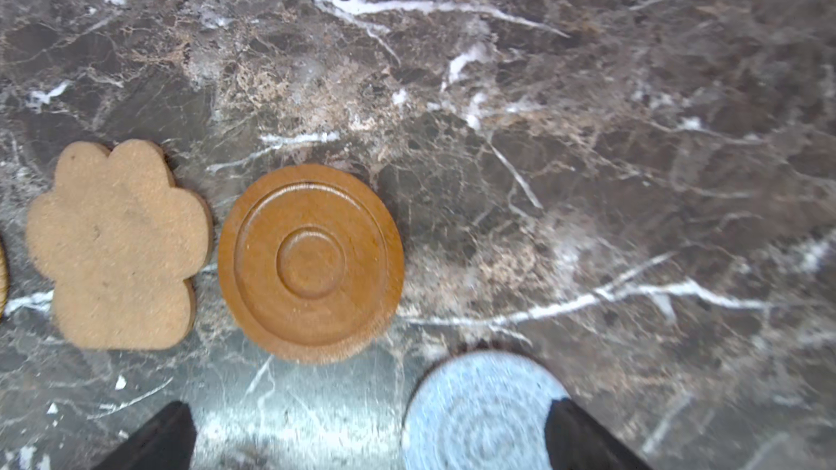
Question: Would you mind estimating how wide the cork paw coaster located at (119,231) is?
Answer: Around 4.6 in across.

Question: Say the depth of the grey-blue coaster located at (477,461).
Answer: 8.5 in or so.

